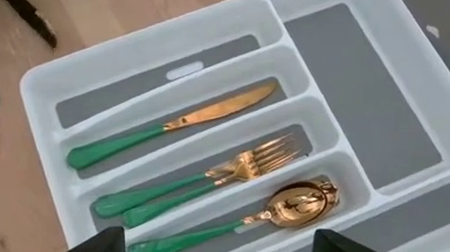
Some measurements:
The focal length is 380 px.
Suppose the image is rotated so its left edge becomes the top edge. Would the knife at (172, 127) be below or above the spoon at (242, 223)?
above
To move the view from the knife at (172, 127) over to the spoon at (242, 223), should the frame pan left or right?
right
